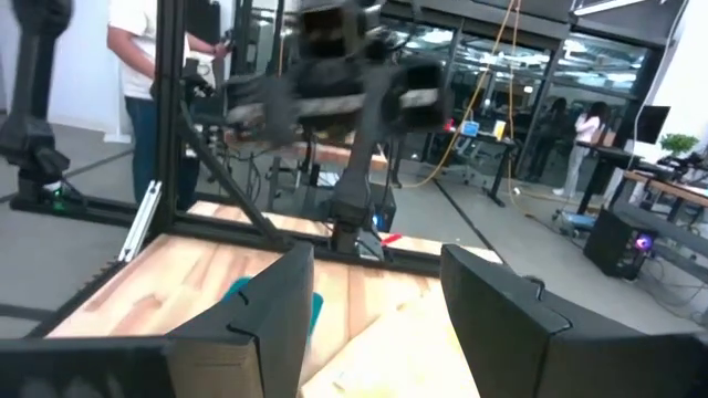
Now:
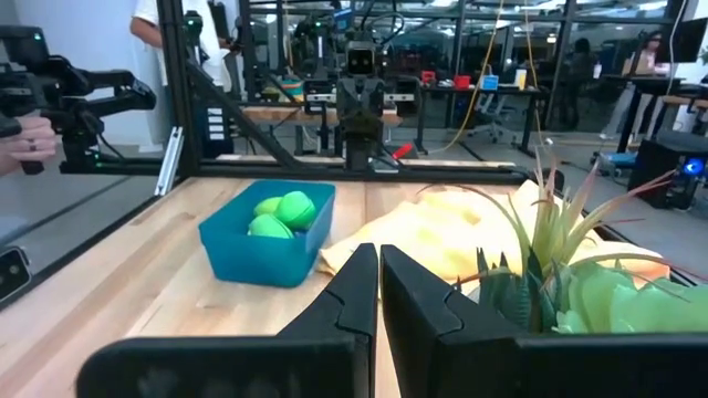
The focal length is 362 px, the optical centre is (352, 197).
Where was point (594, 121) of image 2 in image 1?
[558, 175]
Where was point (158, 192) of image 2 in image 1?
[123, 257]
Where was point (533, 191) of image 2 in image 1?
hidden
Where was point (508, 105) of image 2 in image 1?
[483, 150]
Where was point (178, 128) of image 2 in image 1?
[157, 183]
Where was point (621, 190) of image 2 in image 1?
[577, 252]
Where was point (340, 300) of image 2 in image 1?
on the gripper
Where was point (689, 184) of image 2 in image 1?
[638, 257]
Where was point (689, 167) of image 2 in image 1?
[640, 242]
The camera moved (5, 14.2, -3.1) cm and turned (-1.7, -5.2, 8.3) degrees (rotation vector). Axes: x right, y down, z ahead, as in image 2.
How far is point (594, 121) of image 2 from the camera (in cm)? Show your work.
Same point in image 1: (558, 175)
Lens distortion: small
Without the rotation = (558, 175) rotated by (1.7, 5.2, -8.3) degrees = (598, 129)
Shift in y = 129 - 121 = 8 px, too small to triangulate
Estimated depth ≈ 450.6 cm
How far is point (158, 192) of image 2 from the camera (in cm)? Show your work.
Same point in image 1: (123, 257)
Lens distortion: small
Without the rotation = (123, 257) rotated by (1.7, 5.2, -8.3) degrees = (177, 272)
Shift in y = 272 - 192 = 80 px
Pixels from centre = 272 - 197 = 75 px
Depth = (focal length · move down - pixels from centre · move ahead) / shift = (362 · 14.2 - 75 · (-3.1)) / 80 = (5140.4 - (-232.5)) / 80 = 5372.9 / 80 = 67.2 cm
